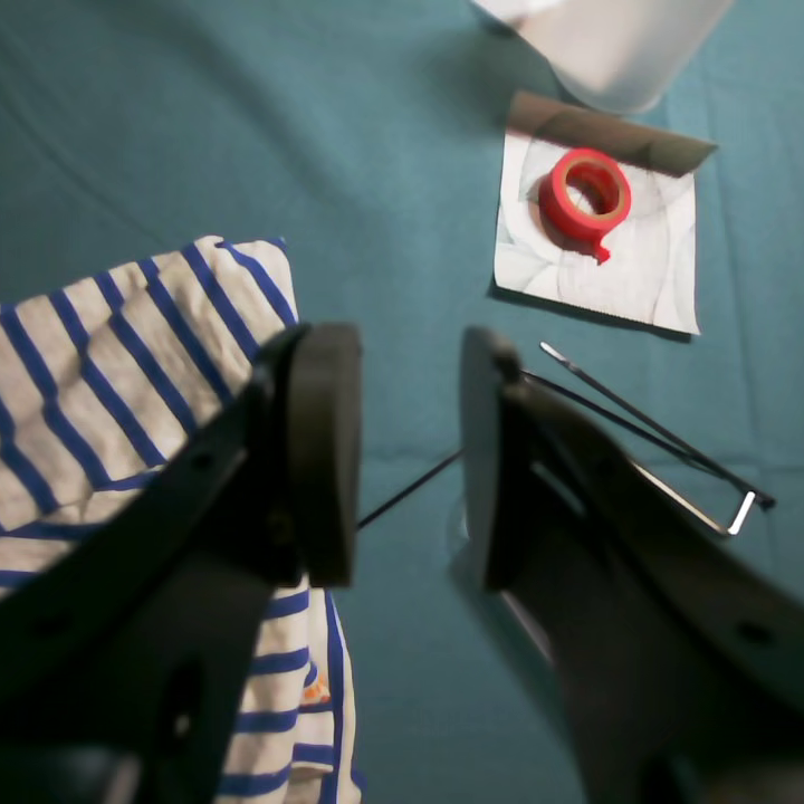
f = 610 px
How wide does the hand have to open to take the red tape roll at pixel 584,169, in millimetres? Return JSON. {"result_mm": 45}
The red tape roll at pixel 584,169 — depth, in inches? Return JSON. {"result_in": 13.0}
